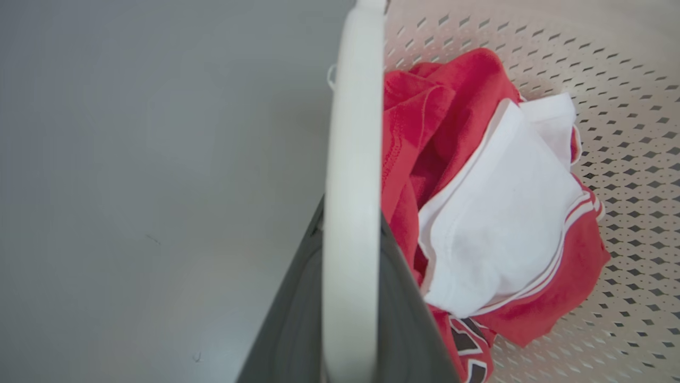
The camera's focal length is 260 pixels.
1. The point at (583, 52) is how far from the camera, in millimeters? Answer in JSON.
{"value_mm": 160}
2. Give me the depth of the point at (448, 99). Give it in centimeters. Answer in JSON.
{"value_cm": 12.4}
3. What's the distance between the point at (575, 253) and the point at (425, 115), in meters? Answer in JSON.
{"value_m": 0.151}
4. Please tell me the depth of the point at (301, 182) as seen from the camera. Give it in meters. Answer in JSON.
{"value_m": 0.211}
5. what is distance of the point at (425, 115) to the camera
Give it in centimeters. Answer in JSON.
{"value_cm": 12.3}
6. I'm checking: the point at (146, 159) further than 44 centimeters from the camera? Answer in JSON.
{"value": false}
